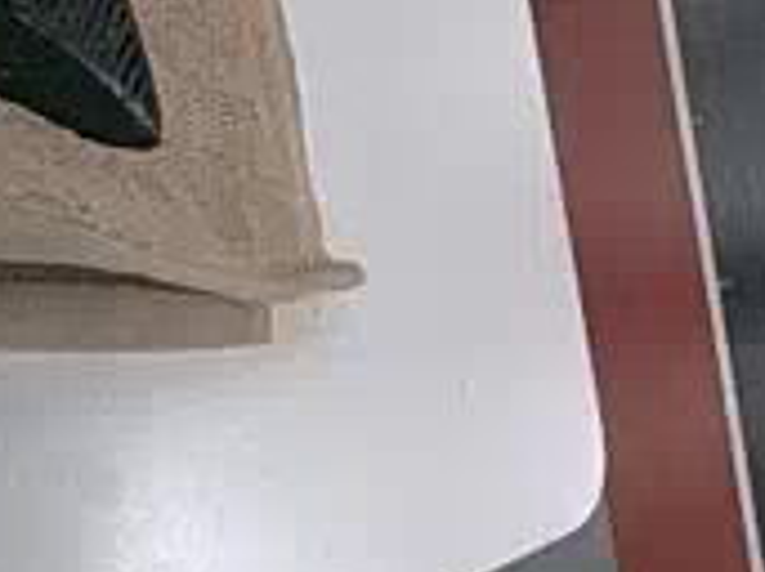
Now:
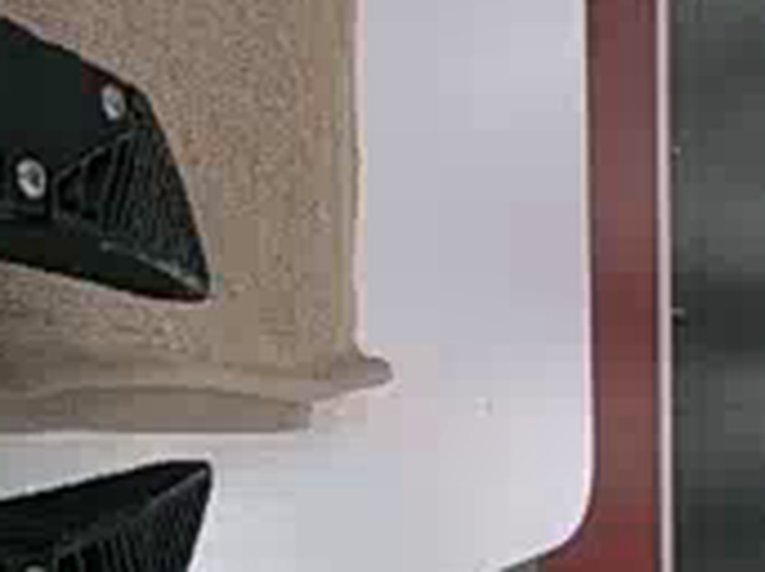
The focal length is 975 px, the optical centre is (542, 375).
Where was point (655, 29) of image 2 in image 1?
[656, 2]
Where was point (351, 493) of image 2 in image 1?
[295, 509]
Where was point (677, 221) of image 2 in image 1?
[710, 193]
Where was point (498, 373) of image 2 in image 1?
[465, 356]
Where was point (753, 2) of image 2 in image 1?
out of view
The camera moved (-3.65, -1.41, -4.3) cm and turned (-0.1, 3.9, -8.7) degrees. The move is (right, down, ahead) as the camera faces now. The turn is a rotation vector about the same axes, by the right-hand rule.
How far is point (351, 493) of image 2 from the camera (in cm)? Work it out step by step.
In image 1: (295, 509)
Lens distortion: small
Corrected for the turn = (295, 509) rotated by (0.1, -3.9, 8.7) degrees = (205, 465)
Parallax in x = 205 - 351 = -146 px
Pixels from centre = 205 - 542 = -337 px
Depth = (focal length * move right - pixels from centre * move ahead) / parallax = (975 * (-3.65) - (-337) * (-4.3)) / (-146) = (-3558.75 - 1449.1) / (-146) = -5007.85 / (-146) = 34.3 cm
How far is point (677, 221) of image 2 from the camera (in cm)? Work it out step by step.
In image 1: (710, 193)
Lens distortion: small
Corrected for the turn = (710, 193) rotated by (0.1, -3.9, 8.7) degrees = (668, 215)
Parallax in x = 668 - 677 = -9 px, too small to triangulate
Depth by eye: about 318.5 cm
